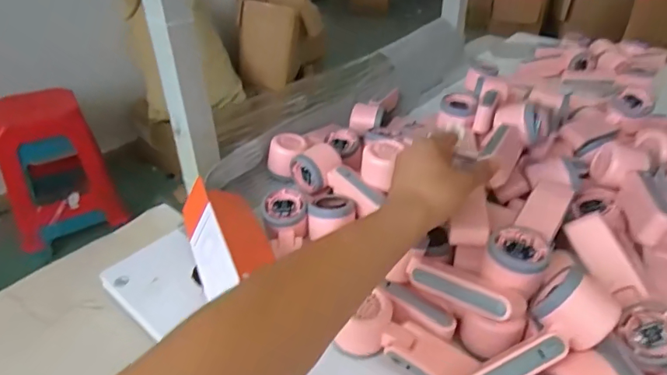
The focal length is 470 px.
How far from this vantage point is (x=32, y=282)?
58.4 centimetres

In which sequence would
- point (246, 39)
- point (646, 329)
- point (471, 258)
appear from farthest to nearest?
point (246, 39) → point (471, 258) → point (646, 329)

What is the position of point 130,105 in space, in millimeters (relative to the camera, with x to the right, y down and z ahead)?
(-773, -313, 1800)

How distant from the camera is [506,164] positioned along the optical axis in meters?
0.542

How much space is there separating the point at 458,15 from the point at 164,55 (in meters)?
0.681

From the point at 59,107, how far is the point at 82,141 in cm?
13.8

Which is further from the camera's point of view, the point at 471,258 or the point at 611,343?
the point at 471,258

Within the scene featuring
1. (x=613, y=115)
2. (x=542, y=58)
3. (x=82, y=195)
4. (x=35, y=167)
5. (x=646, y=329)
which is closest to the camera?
(x=646, y=329)

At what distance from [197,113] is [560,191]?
1.428ft

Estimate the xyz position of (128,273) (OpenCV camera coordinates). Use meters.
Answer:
(-0.241, 0.101, 0.556)

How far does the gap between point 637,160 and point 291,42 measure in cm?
169.0

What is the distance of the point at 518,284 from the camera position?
0.434 meters

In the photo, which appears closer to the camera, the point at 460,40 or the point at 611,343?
the point at 611,343

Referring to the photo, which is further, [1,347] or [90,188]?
[90,188]

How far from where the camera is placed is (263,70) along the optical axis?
204.0 centimetres

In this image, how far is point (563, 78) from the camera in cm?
97.2

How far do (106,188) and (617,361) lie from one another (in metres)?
1.608

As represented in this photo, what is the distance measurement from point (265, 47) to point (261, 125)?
4.631 ft

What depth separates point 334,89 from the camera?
0.822 metres

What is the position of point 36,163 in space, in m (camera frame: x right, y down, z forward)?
(-0.869, -0.069, 1.381)

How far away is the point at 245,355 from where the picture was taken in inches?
10.09

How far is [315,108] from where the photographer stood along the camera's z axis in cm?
78.6

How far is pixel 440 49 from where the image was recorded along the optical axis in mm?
1027
